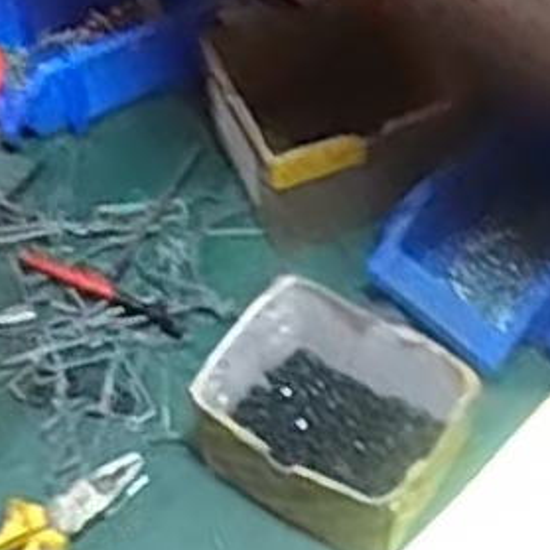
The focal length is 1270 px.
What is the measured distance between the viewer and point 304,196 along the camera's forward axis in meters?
0.896

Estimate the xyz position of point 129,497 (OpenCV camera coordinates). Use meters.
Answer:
(-0.093, 0.142, 0.813)

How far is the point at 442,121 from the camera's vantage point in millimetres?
870

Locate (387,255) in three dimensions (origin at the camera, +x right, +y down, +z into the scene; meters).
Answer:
(0.076, -0.013, 0.855)

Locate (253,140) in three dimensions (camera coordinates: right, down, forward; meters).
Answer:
(-0.014, -0.087, 0.833)

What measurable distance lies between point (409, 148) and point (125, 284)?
22.2cm

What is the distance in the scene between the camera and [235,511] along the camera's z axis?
2.655 feet

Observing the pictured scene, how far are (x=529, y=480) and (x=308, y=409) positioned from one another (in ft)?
0.494

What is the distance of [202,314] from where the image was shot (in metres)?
0.884

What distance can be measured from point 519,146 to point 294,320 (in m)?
0.201

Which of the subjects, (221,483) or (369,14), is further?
(369,14)

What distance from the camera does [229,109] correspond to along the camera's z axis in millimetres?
851

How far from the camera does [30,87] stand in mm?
947

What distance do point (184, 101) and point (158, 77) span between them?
0.086ft

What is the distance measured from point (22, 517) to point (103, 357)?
0.128m

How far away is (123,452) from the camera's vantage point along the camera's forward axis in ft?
2.751

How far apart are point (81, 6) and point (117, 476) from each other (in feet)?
1.451

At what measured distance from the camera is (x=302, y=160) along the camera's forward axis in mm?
839

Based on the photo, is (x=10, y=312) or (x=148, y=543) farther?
(x=10, y=312)

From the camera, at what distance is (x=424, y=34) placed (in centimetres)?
94.9
